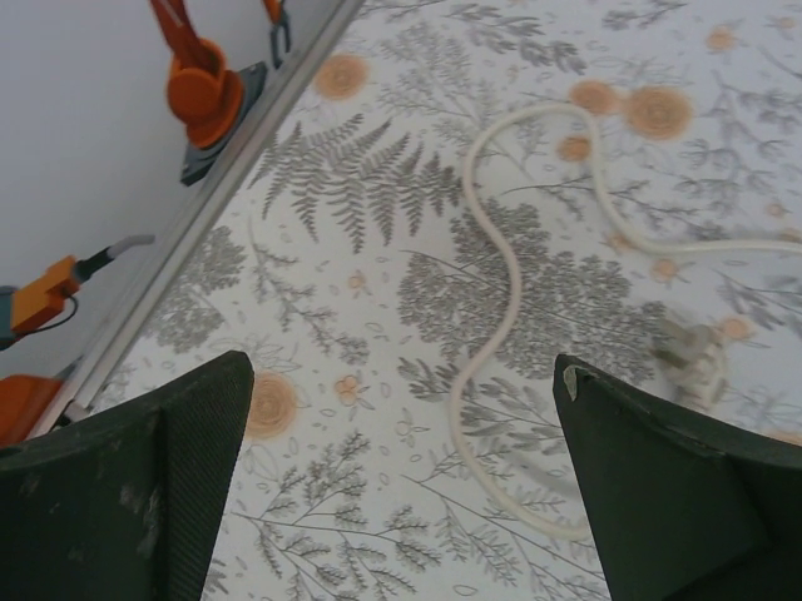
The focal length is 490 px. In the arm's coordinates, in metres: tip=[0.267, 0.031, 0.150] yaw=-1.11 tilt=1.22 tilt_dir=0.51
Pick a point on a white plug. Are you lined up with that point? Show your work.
White plug: at (691, 359)
Spot straight below the gripper: (432, 417)
Error right in the image ≈ 0.130 m
Error up in the image ≈ 0.023 m
Image right, in the arm's axes = (cos(yaw), sin(yaw)) = (cos(-1.11), sin(-1.11)) = (0.445, -0.896)
Image up, in the arm's axes = (-sin(yaw), cos(yaw)) = (0.896, 0.445)
Move = error right · image right + error up · image up = 0.130 · (0.445, -0.896) + 0.023 · (0.896, 0.445) = (0.078, -0.106) m
Target = tip + move = (0.267, 0.031) + (0.078, -0.106) = (0.345, -0.075) m
Distance to move = √(0.078² + (-0.106)²) = 0.132 m
Lined up (within 0.02 m)? 0.132 ≥ 0.02, so no
